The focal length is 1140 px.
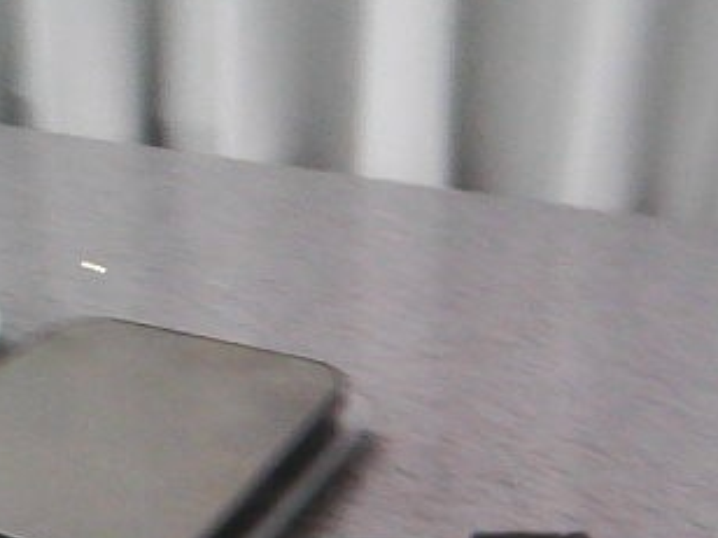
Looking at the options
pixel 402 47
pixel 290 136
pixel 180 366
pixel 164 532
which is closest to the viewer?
pixel 164 532

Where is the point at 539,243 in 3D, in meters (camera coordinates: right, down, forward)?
(0.108, -0.015, 0.684)

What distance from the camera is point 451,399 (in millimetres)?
510

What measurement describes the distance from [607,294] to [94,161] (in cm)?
37.8

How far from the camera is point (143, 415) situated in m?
0.429

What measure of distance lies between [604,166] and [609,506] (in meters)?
0.350

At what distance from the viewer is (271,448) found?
1.339 feet

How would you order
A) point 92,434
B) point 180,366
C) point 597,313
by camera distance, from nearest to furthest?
point 92,434, point 180,366, point 597,313

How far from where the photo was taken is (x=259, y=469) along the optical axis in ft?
1.299

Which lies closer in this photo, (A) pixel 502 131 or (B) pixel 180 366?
(B) pixel 180 366

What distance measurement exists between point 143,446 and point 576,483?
0.168m

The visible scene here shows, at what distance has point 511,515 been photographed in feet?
1.406

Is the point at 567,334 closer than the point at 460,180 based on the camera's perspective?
Yes

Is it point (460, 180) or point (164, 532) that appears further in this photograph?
point (460, 180)

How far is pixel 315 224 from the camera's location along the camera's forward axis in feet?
2.316

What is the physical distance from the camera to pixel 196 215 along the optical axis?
2.344 feet

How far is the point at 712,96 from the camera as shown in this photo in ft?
2.390

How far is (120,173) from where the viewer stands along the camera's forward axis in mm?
785

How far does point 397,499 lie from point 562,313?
0.190 metres

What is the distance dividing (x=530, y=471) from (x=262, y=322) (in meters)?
0.178

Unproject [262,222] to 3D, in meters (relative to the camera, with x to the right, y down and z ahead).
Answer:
(-0.059, -0.028, 0.708)

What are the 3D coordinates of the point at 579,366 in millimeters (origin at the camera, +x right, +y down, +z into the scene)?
(104, 46, 538)

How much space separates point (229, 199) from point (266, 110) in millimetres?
106
